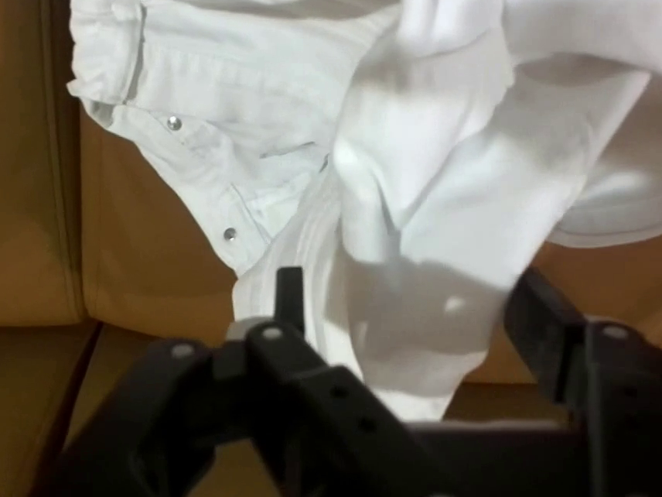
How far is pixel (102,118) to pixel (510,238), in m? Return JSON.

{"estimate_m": 0.292}

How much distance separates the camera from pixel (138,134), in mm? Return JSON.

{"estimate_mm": 372}

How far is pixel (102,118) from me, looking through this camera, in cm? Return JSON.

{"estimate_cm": 35.9}

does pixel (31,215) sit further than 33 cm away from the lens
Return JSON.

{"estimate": true}

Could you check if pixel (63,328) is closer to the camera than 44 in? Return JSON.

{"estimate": true}

